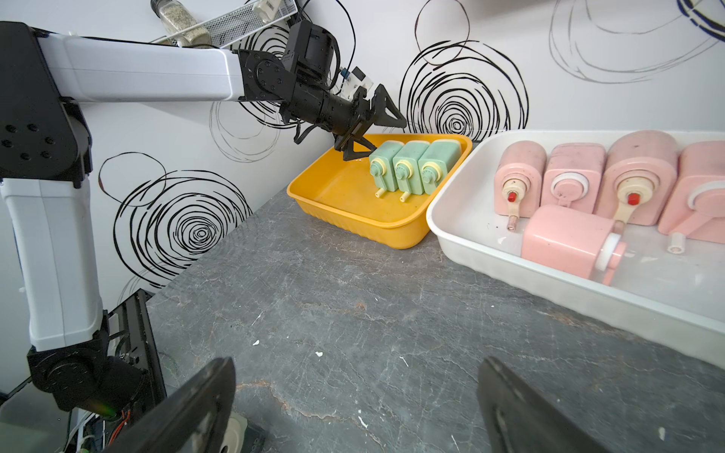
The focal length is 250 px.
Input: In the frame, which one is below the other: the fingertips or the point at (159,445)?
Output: The point at (159,445)
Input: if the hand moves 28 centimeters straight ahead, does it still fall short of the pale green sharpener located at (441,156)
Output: Yes
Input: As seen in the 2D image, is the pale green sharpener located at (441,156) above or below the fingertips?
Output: Above
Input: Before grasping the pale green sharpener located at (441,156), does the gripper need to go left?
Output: No
